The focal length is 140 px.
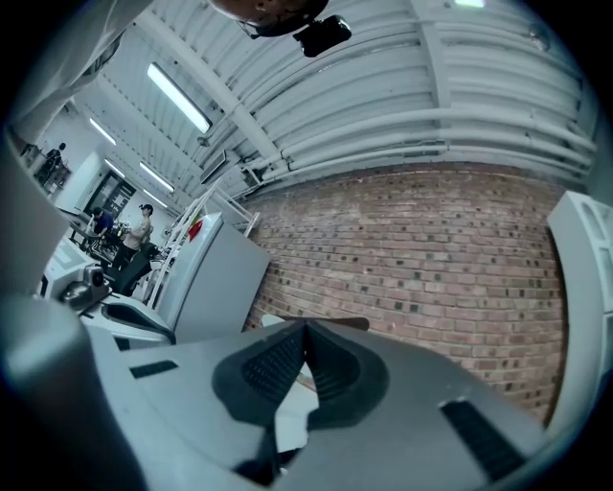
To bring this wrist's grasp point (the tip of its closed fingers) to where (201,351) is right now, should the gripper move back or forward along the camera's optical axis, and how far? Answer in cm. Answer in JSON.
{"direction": "back", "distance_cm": 5.9}

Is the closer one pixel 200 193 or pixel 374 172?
pixel 374 172

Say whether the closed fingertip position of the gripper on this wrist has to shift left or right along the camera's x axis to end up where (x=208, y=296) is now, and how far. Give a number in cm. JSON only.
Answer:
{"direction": "left", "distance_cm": 60.6}

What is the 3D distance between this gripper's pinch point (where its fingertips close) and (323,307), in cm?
83.5

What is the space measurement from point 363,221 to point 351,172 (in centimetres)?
72.1

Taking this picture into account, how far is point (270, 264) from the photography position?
1293 mm

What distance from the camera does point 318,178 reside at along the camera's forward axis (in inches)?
65.67

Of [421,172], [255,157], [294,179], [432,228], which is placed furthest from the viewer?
[255,157]

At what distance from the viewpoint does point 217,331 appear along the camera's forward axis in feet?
2.69

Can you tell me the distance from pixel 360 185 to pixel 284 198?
951mm

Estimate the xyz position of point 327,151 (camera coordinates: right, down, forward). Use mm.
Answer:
(211, -934, 1319)

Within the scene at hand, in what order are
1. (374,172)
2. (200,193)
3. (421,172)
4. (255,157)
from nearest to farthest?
(421,172)
(374,172)
(255,157)
(200,193)

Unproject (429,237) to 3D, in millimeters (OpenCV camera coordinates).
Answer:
(756, -36, 734)

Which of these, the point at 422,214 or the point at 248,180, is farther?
the point at 248,180

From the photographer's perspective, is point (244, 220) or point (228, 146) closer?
point (244, 220)

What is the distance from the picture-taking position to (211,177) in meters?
2.43

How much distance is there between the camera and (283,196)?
1848mm

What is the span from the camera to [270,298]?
1089 mm

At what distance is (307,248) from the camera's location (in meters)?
1.17

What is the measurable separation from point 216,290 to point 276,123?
195.8 centimetres

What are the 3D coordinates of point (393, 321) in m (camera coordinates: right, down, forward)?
(0.447, 0.404, 0.629)

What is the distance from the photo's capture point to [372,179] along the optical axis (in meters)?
1.22

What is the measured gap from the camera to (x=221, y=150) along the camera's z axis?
2119 mm

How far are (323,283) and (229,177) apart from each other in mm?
2371

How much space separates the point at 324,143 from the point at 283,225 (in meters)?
0.98

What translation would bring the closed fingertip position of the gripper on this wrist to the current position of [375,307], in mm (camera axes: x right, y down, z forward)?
(388, 297, 605)

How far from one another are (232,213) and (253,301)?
1.12 meters
